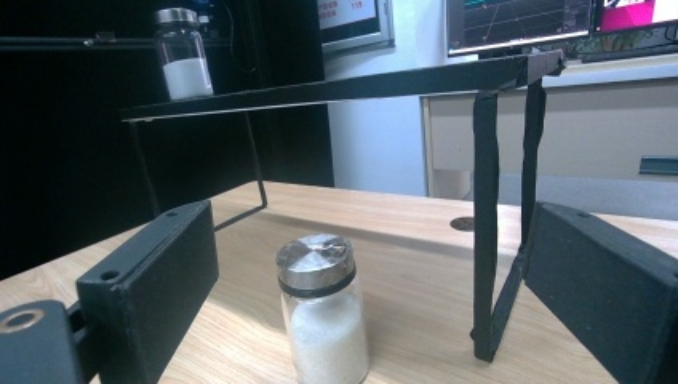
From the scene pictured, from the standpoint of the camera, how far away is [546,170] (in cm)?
158.5

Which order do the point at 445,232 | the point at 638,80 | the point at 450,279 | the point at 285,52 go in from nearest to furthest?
1. the point at 450,279
2. the point at 445,232
3. the point at 638,80
4. the point at 285,52

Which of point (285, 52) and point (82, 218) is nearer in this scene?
point (82, 218)

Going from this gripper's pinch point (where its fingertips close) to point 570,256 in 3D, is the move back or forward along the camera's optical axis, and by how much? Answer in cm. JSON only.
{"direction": "back", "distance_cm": 2.8}

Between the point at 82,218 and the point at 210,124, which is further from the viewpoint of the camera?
the point at 210,124

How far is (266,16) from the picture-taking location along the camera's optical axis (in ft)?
5.50

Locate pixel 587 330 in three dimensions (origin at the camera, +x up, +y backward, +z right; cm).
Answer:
(-3.2, -8.0, 5.8)

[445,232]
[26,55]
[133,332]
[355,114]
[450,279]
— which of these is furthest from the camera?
[355,114]

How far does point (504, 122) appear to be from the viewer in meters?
1.62

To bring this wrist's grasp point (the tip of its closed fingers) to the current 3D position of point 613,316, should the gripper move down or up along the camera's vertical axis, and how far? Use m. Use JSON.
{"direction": "down", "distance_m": 0.020}

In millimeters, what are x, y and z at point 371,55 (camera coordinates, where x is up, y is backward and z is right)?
(818, -2076, 199)

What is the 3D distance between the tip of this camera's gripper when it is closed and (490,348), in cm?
29.1

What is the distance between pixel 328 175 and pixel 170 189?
3.102 ft

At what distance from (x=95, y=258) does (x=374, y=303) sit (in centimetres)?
59.6

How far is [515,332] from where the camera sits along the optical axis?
0.37 meters

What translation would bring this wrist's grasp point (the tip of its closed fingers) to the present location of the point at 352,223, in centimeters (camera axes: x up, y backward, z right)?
(-5.7, -60.3, 2.0)

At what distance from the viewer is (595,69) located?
134.6 cm

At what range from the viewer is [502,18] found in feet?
5.85

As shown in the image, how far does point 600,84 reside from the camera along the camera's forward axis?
1.35m

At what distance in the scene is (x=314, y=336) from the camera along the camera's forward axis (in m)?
0.30

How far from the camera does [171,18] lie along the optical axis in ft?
1.67

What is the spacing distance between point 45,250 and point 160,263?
4.633 ft

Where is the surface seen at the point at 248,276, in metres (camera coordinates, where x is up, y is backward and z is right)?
(-0.135, -0.557, -0.144)

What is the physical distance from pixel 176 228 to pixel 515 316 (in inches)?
16.44

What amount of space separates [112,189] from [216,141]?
18.06 inches

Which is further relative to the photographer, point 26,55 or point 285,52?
point 285,52

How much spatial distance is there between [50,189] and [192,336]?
1032 millimetres
